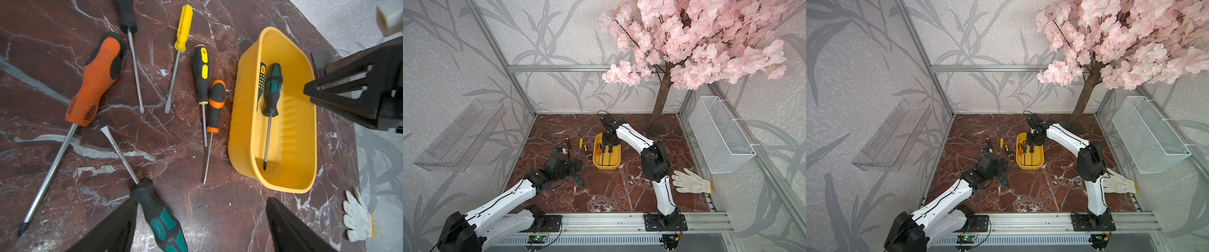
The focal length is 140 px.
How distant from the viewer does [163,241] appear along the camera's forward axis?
15.2 centimetres

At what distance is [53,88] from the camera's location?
0.477 ft

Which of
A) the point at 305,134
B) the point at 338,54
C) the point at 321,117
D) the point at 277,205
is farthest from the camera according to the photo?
the point at 338,54

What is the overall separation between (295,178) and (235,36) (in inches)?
11.04

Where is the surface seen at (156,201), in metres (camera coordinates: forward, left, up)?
(0.159, 0.049, -0.080)

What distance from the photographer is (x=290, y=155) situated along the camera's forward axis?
0.947 ft

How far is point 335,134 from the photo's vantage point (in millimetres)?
456

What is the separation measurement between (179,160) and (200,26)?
21.4 cm

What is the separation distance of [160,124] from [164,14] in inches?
6.26

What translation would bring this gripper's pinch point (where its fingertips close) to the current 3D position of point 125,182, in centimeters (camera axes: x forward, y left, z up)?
(7.0, 8.8, -1.3)

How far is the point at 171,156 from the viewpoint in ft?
0.640

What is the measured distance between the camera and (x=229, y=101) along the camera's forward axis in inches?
10.19

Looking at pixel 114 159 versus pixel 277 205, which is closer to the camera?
pixel 277 205

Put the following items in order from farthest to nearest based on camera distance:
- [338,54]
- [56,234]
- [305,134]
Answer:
1. [338,54]
2. [305,134]
3. [56,234]

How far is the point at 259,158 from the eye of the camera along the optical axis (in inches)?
10.75

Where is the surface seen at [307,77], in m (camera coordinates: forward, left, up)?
(0.292, -0.223, 0.092)

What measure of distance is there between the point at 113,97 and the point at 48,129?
0.065m

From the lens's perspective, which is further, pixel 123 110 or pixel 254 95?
pixel 254 95

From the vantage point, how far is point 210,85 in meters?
0.242

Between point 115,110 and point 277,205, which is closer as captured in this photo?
point 277,205

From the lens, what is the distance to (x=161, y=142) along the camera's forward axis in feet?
0.627

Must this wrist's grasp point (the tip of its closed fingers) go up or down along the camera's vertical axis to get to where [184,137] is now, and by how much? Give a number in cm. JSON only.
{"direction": "up", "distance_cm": 3.3}

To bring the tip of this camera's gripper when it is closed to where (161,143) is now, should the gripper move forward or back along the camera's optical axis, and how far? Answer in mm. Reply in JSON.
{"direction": "forward", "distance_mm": 95}

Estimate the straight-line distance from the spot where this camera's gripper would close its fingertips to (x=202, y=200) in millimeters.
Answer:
125

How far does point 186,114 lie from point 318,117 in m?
0.420

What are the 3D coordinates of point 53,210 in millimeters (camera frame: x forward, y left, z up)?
(135, 140, -76)

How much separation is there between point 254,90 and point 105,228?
198 millimetres
